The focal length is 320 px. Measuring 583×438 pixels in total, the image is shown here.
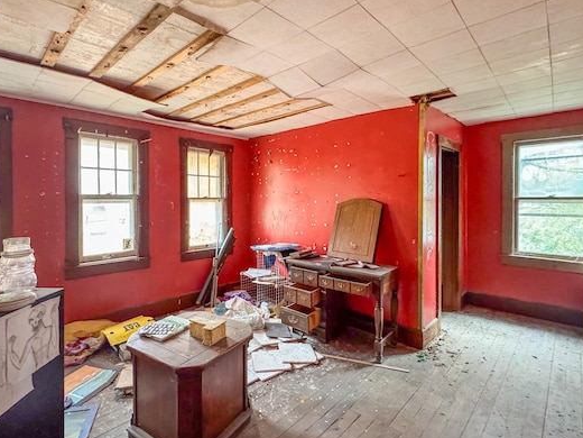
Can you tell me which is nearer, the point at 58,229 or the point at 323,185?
the point at 58,229

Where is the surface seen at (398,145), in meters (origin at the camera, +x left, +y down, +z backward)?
(-1.12, -0.77, -3.48)

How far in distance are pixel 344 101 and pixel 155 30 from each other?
1.94 meters

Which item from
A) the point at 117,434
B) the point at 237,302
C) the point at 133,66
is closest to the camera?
the point at 117,434

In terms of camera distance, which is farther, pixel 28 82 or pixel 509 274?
pixel 509 274

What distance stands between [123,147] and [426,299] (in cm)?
389

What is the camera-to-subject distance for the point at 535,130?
412cm

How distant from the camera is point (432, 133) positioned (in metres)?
3.56

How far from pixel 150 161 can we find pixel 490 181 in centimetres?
445

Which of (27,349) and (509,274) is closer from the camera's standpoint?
(27,349)

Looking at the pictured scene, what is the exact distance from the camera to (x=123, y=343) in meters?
3.03

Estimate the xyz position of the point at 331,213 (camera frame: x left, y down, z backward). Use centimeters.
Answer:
(-49, -6, -409)

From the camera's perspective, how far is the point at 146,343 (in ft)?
6.24

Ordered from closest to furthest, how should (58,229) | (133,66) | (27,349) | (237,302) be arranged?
1. (27,349)
2. (133,66)
3. (58,229)
4. (237,302)

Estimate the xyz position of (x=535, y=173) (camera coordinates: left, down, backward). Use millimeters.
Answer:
(-3020, -557, -4202)

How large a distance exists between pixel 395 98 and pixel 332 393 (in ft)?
9.01

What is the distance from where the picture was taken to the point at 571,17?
1926mm

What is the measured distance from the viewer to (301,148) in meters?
4.44

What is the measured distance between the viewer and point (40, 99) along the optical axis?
10.00 feet

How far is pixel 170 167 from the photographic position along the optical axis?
163 inches

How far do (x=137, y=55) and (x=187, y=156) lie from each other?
215cm

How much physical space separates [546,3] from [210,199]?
3.96 meters

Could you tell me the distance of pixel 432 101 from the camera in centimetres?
334
